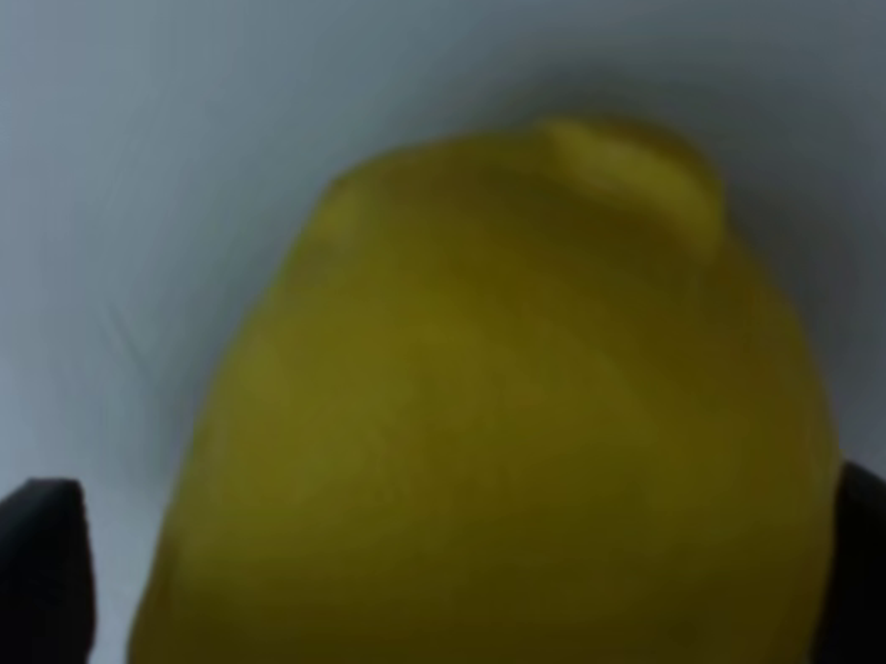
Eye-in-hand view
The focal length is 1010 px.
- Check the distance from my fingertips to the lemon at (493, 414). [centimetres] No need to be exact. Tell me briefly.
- The distance separating the lemon at (493, 414) from the fingertips is 4 centimetres.
